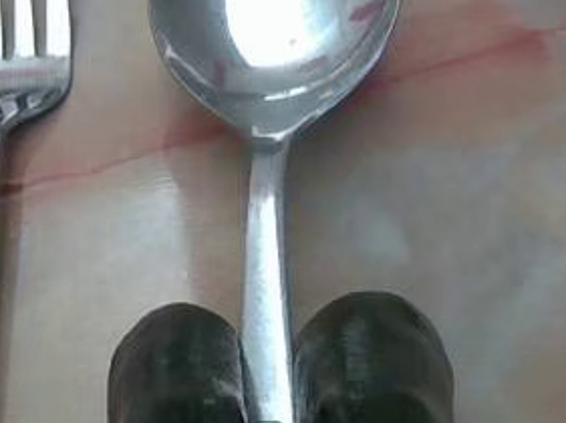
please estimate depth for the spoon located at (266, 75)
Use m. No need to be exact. 0.13
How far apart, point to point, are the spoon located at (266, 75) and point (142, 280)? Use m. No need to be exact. 0.04
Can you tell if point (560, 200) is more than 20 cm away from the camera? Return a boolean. false
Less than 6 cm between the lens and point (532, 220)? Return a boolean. false
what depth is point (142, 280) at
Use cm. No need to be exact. 12
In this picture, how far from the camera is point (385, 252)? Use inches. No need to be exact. 5
